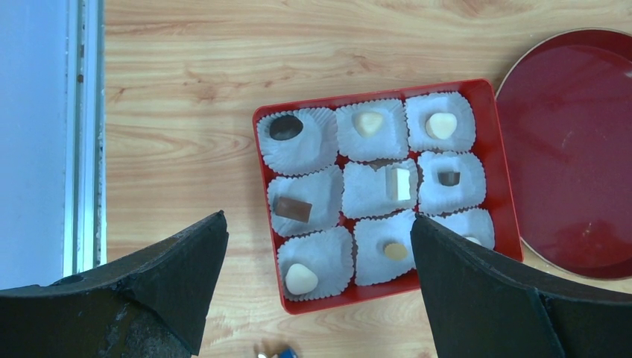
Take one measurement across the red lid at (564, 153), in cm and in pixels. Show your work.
Real size ≈ 28.8 cm
Edges: (564, 33), (564, 268)
Size in pixels = 268 − 33 = 235 px
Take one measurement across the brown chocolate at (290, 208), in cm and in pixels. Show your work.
Real size ≈ 3.8 cm
Edges: (276, 205), (310, 213)
Size in pixels = √((310 − 276)² + (213 − 205)²) = 35 px
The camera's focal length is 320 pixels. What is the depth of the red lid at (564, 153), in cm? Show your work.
Depth = focal length × real size ÷ size in pixels = 320 × 28.8 ÷ 235 = 39.2 cm
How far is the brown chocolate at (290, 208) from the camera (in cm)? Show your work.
Depth = focal length × real size ÷ size in pixels = 320 × 3.8 ÷ 35 = 34.7 cm
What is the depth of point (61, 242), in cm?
37.7
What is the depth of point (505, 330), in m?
0.075
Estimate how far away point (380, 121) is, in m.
0.356
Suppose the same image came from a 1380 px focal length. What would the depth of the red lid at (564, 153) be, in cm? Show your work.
Depth = focal length × real size ÷ size in pixels = 1380 × 28.8 ÷ 235 = 169.1 cm
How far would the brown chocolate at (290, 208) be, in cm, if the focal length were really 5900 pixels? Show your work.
Depth = focal length × real size ÷ size in pixels = 5900 × 3.8 ÷ 35 = 640.6 cm
